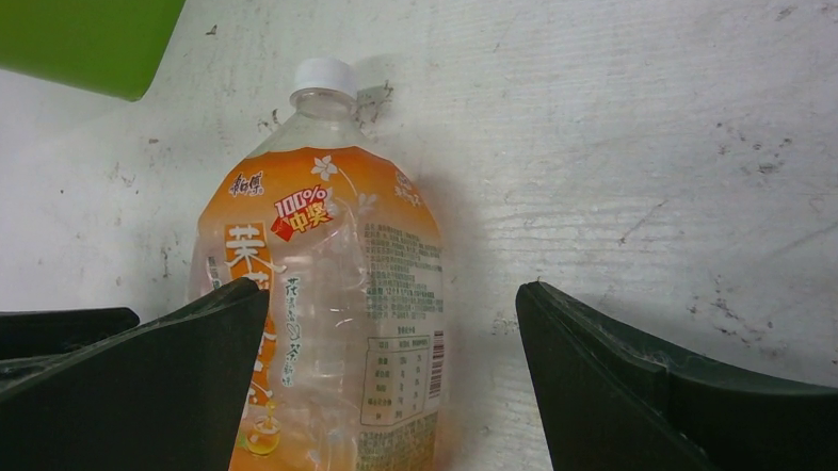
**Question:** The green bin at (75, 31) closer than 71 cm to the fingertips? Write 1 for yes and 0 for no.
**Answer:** 1

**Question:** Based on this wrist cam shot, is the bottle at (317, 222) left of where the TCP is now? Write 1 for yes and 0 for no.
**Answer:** 1

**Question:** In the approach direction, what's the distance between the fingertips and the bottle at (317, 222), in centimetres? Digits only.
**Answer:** 2.7

